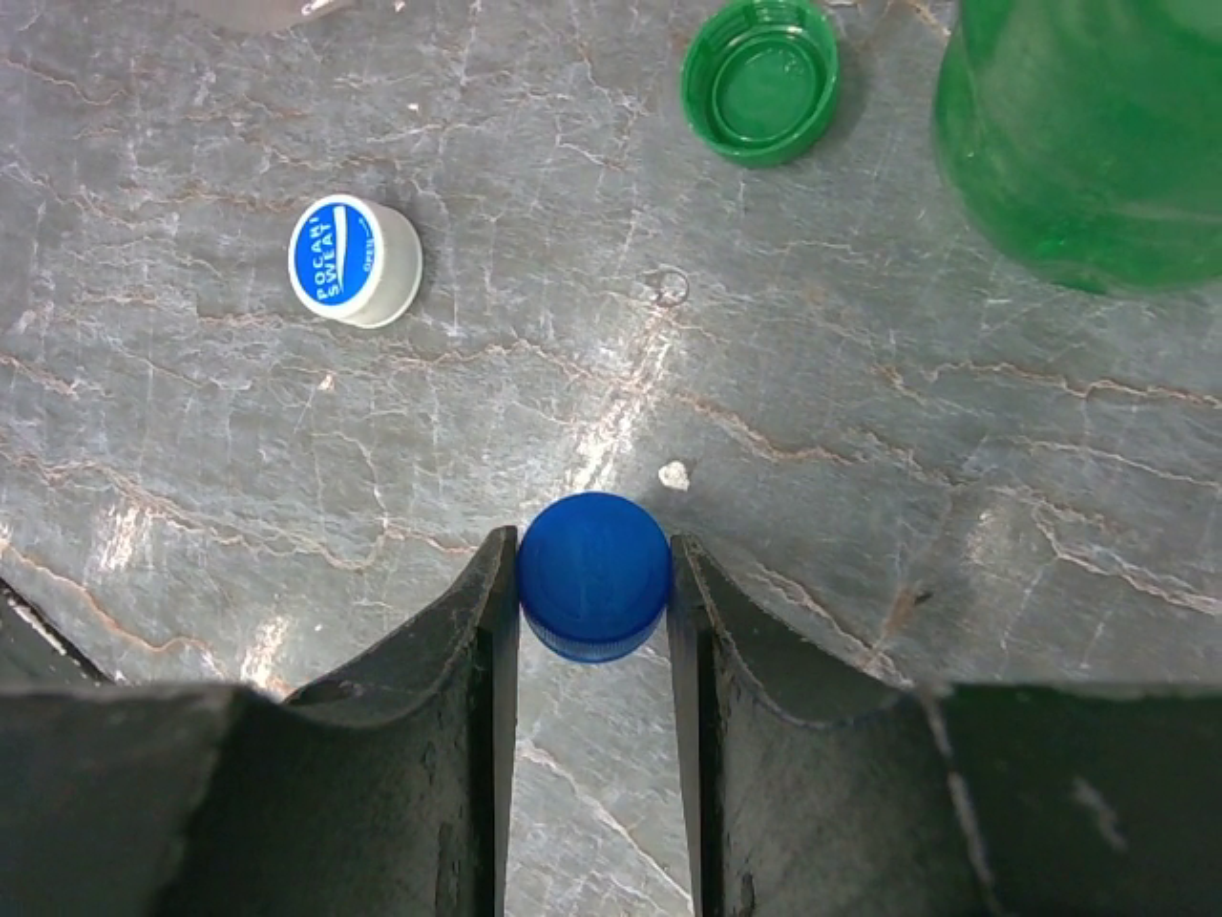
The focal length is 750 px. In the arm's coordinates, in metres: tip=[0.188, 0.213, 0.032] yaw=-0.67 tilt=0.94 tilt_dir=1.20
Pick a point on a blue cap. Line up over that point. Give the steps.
Blue cap: at (596, 575)
Spot straight below the gripper: (597, 549)
Error right in the picture: about 0.006 m
Error up in the picture: about -0.003 m
Picture right, in the arm's axes = (cos(yaw), sin(yaw)) = (cos(-0.67), sin(-0.67)) = (0.784, -0.621)
Picture up, in the arm's axes = (-sin(yaw), cos(yaw)) = (0.621, 0.784)
Move = error right * picture right + error up * picture up = 0.006 * (0.784, -0.621) + (-0.003) * (0.621, 0.784) = (0.003, -0.006) m
Target = tip + move = (0.188, 0.213) + (0.003, -0.006) = (0.191, 0.207) m
Distance to move = sqrt(0.003^2 + (-0.006)^2) = 0.007 m
Lined up before the move (within 0.02 m)? 0.007 < 0.02, so yes
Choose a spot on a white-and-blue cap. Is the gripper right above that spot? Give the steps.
White-and-blue cap: at (354, 260)
Spot straight below the gripper: (597, 549)
Error right in the picture: about -0.062 m
Error up in the picture: about 0.066 m
Picture right, in the arm's axes = (cos(yaw), sin(yaw)) = (cos(-0.67), sin(-0.67)) = (0.784, -0.621)
Picture up, in the arm's axes = (-sin(yaw), cos(yaw)) = (0.621, 0.784)
Move = error right * picture right + error up * picture up = -0.062 * (0.784, -0.621) + 0.066 * (0.621, 0.784) = (-0.008, 0.090) m
Target = tip + move = (0.188, 0.213) + (-0.008, 0.090) = (0.180, 0.303) m
Distance to move = sqrt((-0.008)^2 + 0.090^2) = 0.090 m
Lined up (within 0.02 m)? 0.090 >= 0.02, so no
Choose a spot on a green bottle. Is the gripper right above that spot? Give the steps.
Green bottle: at (1089, 134)
Spot straight below the gripper: (597, 549)
Error right in the picture: about 0.075 m
Error up in the picture: about 0.050 m
Picture right, in the arm's axes = (cos(yaw), sin(yaw)) = (cos(-0.67), sin(-0.67)) = (0.784, -0.621)
Picture up, in the arm's axes = (-sin(yaw), cos(yaw)) = (0.621, 0.784)
Move = error right * picture right + error up * picture up = 0.075 * (0.784, -0.621) + 0.050 * (0.621, 0.784) = (0.090, -0.007) m
Target = tip + move = (0.188, 0.213) + (0.090, -0.007) = (0.278, 0.206) m
Distance to move = sqrt(0.090^2 + (-0.007)^2) = 0.090 m
Lined up (within 0.02 m)? 0.090 >= 0.02, so no
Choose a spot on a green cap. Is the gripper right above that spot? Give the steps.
Green cap: at (762, 79)
Spot straight below the gripper: (597, 549)
Error right in the picture: about 0.032 m
Error up in the picture: about 0.095 m
Picture right, in the arm's axes = (cos(yaw), sin(yaw)) = (cos(-0.67), sin(-0.67)) = (0.784, -0.621)
Picture up, in the arm's axes = (-sin(yaw), cos(yaw)) = (0.621, 0.784)
Move = error right * picture right + error up * picture up = 0.032 * (0.784, -0.621) + 0.095 * (0.621, 0.784) = (0.084, 0.055) m
Target = tip + move = (0.188, 0.213) + (0.084, 0.055) = (0.272, 0.268) m
Distance to move = sqrt(0.084^2 + 0.055^2) = 0.100 m
Lined up (within 0.02 m)? 0.100 >= 0.02, so no
